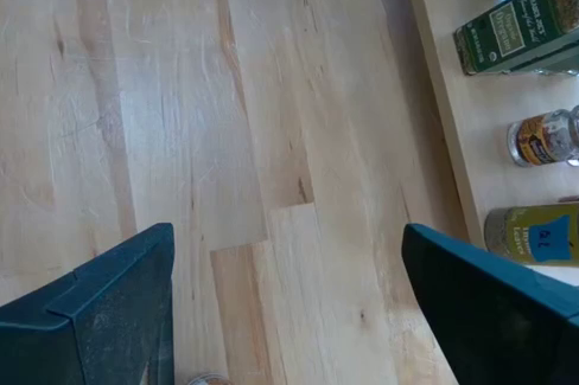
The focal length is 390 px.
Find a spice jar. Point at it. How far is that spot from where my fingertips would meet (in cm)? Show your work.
Where the fingertips would meet: pixel (290, 237), depth ≈ 10.9 cm
Spice jar: pixel (551, 138), depth ≈ 29.6 cm
Forward = object depth − fingertip depth = 29.6 − 10.9 = 18.7 cm
Right of the fingertips ≈ 22.1 cm
Down from the fingertips ≈ -4.5 cm
Straight-line distance = √(forward² + right² + down²) = √(18.7² + 22.1² + (-4.5)²) = 29.3 cm
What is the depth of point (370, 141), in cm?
32.1
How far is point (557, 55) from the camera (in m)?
0.300
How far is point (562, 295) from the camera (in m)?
0.064
